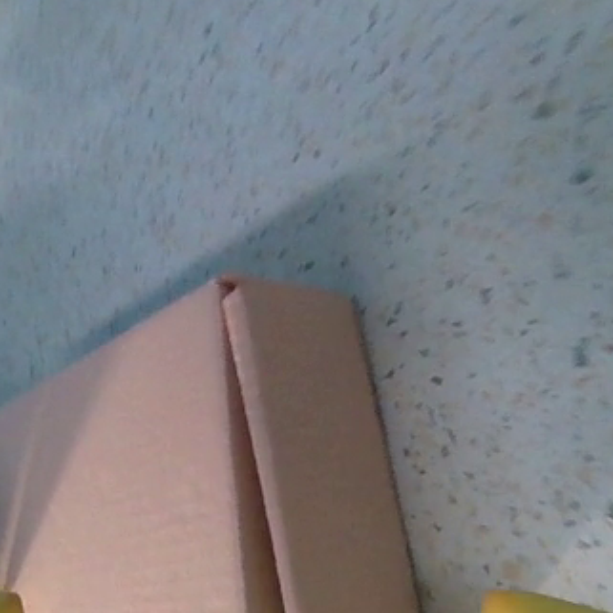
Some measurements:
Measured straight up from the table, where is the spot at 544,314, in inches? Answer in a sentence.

It's 0.0 in up.

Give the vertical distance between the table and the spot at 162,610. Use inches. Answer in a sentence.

It's 1.9 in up.

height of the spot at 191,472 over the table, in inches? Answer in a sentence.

Its height is 1.8 in.

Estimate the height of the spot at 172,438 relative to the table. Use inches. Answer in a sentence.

It's 1.8 in up.

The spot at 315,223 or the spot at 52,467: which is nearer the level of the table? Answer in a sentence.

It's the spot at 315,223.

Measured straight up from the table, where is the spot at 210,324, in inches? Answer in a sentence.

It's 1.7 in up.

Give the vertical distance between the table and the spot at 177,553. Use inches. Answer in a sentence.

It's 1.9 in up.

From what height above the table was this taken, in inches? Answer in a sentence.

It's 5.9 in up.

